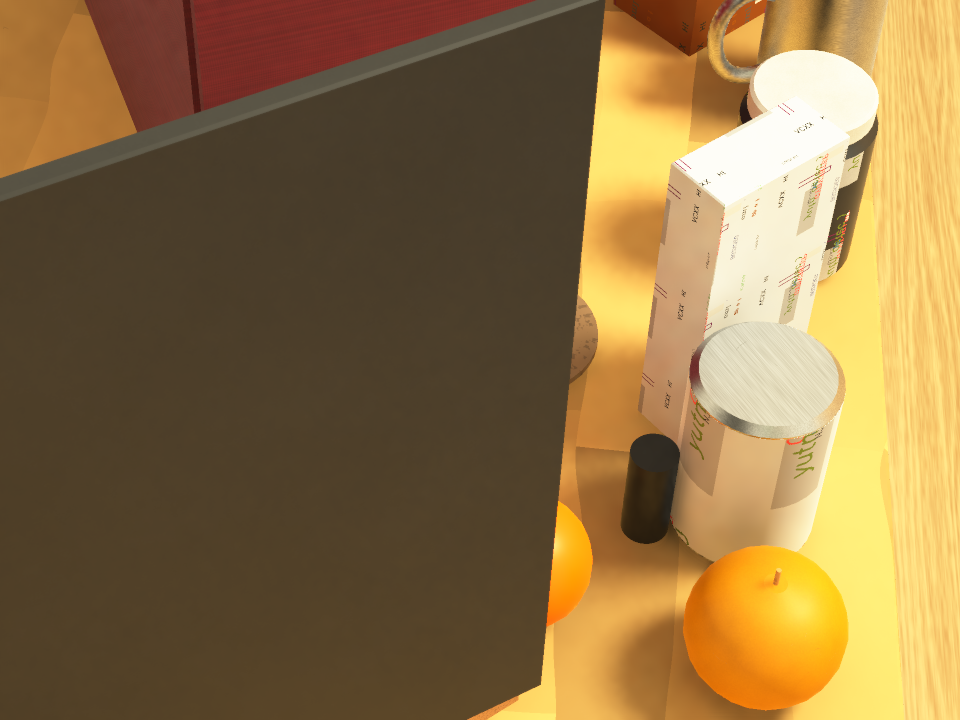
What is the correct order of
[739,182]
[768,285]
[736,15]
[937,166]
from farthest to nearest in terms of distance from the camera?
[937,166] > [736,15] > [768,285] > [739,182]

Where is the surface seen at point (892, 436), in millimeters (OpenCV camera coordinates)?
(452, 84, 2183)

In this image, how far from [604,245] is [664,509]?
0.214 meters

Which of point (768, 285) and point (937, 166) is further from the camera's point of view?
point (937, 166)

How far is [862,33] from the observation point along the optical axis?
3.821 feet

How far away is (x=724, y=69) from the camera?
1202mm

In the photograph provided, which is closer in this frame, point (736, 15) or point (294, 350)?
point (294, 350)

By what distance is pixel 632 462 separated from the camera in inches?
38.15

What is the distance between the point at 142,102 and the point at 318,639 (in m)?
0.519

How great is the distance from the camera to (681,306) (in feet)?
3.222

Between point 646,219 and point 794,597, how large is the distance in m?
0.327

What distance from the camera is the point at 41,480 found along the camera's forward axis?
0.577 meters

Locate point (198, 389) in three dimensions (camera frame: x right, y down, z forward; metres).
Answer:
(-0.083, 0.009, 0.585)

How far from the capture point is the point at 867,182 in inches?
46.89

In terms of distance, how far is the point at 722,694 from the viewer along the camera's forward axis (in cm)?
92.1

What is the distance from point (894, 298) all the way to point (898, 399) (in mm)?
157

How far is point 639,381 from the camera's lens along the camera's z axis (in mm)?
1079
